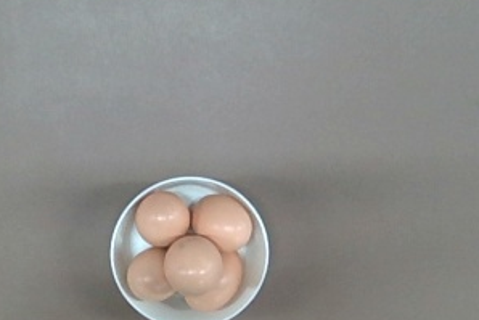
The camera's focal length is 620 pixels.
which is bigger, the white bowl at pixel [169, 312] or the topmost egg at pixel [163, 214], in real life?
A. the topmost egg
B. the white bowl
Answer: B
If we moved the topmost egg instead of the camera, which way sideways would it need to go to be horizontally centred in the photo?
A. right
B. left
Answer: A
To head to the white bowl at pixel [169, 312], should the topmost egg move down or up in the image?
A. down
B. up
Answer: A
